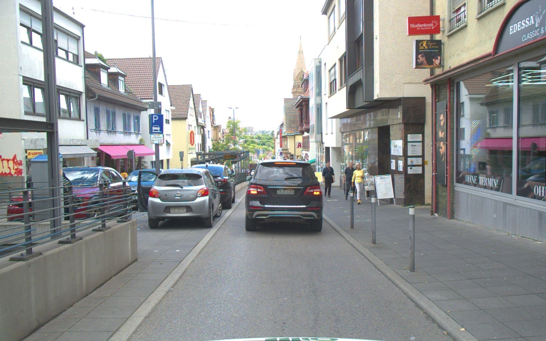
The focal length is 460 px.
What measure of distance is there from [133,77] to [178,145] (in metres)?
19.1

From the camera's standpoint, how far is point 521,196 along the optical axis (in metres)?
8.73

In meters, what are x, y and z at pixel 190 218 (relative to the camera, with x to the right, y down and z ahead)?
(-2.21, 1.23, 11.74)

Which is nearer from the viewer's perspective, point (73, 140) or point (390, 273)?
point (390, 273)

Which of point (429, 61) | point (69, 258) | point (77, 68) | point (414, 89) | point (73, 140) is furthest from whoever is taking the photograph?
point (77, 68)

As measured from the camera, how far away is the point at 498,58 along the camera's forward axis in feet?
29.7

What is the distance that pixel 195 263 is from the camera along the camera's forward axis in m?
7.39

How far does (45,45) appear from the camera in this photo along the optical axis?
20.0ft

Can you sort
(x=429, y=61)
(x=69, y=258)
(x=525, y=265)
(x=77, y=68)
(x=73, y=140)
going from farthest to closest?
1. (x=77, y=68)
2. (x=73, y=140)
3. (x=429, y=61)
4. (x=525, y=265)
5. (x=69, y=258)

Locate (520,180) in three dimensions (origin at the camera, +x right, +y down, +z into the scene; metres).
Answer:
(4.69, 0.23, 8.84)

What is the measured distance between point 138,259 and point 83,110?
25863mm

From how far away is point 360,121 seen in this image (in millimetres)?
23368

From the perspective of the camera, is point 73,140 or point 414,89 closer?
point 414,89

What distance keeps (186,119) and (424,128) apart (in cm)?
5381

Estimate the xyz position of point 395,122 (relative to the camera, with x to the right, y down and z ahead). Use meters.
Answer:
(4.34, -1.60, 16.94)

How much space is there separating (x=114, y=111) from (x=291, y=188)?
2922 centimetres

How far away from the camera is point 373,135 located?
2064 centimetres

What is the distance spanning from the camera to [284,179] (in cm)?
1062

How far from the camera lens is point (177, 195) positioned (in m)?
11.4

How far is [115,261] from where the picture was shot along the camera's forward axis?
250 inches

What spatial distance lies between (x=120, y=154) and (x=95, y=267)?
98.3 feet

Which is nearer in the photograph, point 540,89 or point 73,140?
point 540,89

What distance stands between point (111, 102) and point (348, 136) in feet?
60.9
